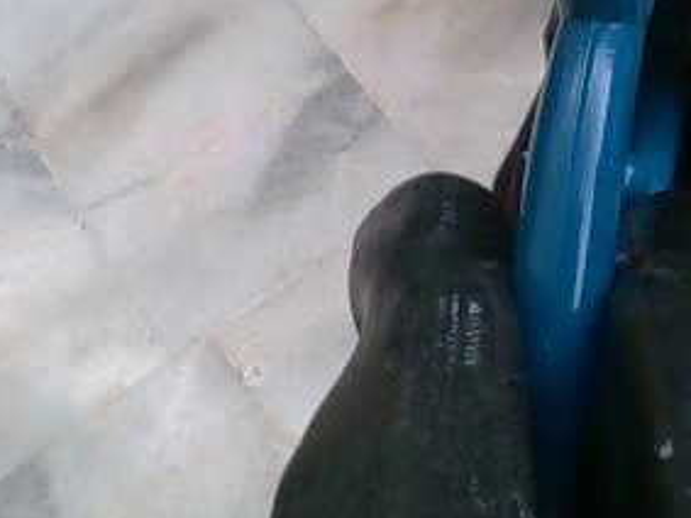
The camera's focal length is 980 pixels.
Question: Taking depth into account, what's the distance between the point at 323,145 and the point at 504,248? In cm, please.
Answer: 93 centimeters

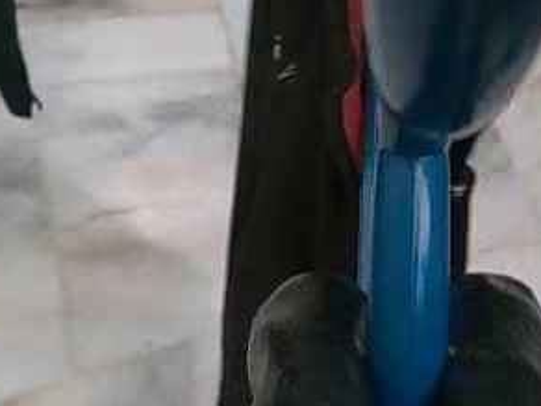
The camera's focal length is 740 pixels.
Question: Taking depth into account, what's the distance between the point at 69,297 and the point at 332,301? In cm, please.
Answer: 85 centimeters

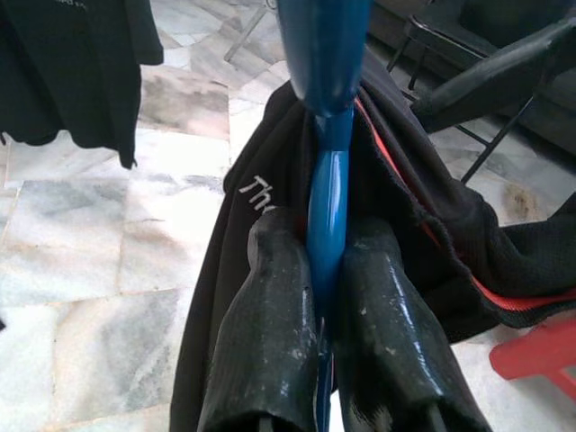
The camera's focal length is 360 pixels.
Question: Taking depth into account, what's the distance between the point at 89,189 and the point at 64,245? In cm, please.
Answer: 17 centimeters

